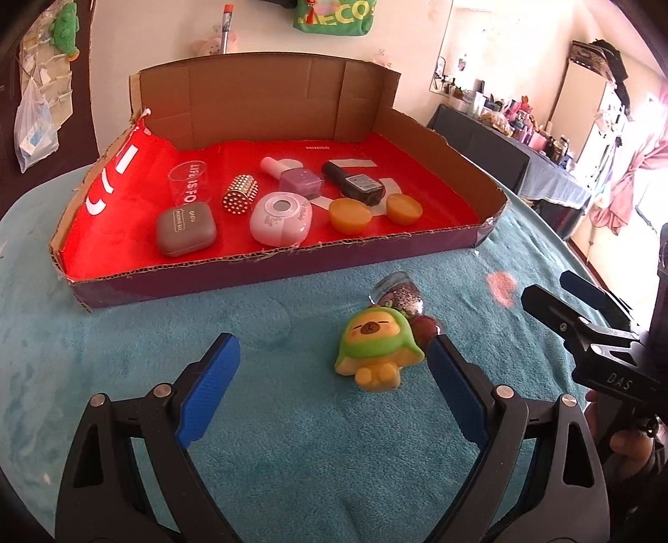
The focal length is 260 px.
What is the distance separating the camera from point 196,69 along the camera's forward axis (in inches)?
8.53

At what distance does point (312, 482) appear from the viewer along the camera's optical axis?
92 millimetres

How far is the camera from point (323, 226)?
0.218 meters

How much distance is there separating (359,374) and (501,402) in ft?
0.233

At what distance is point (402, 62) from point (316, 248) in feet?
4.403

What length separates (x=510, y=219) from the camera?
1.046 feet

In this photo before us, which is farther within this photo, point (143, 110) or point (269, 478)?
point (143, 110)

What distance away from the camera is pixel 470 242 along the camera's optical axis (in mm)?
226

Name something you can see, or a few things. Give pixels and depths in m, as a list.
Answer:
- teal-covered worktop (293,460): 0.099 m
- dark red ball (425,326): 0.143 m
- cardboard box (266,267): 0.149 m
- glittery egg-shaped capsule (398,289): 0.157 m

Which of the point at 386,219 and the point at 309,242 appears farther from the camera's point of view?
the point at 386,219

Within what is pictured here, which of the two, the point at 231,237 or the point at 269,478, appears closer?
the point at 269,478

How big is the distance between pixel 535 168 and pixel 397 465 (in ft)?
3.908

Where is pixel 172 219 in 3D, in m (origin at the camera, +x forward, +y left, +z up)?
(0.170, 0.123, 0.037)

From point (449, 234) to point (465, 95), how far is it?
1.458m

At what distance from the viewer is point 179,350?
0.417 feet

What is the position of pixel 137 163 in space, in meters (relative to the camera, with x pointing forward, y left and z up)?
(0.207, 0.214, 0.113)

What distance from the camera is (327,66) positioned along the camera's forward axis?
27.4cm

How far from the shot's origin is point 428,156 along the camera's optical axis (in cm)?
27.8
